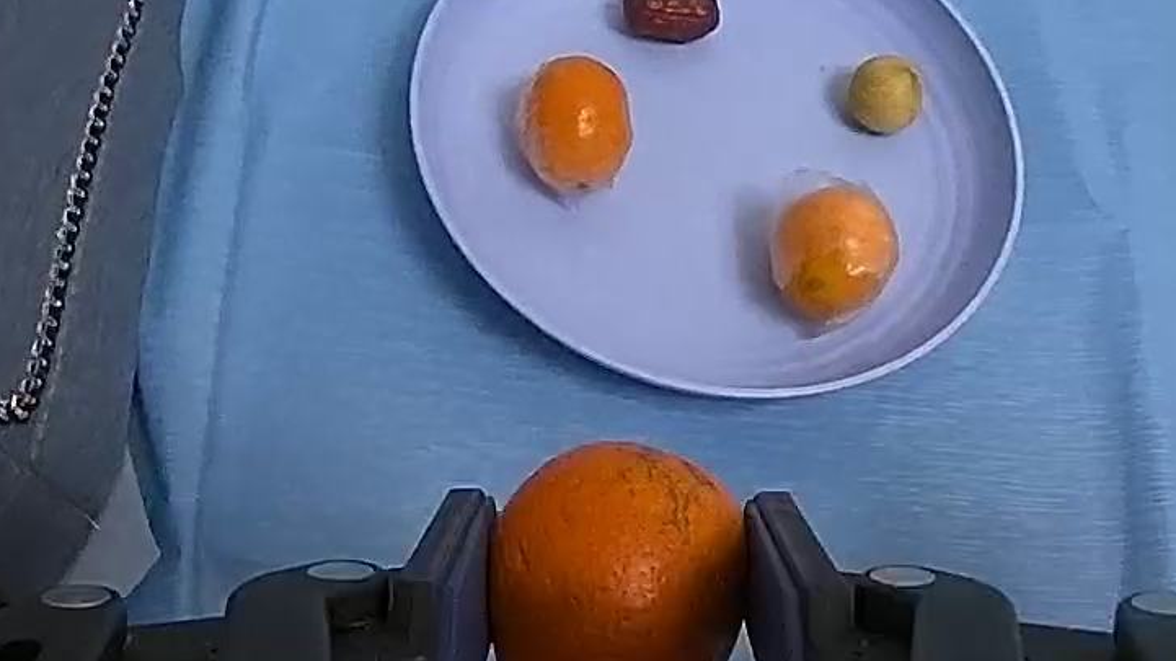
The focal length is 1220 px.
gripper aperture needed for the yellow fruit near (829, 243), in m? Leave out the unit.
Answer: 0.04
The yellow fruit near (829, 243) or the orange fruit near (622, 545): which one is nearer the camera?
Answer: orange fruit
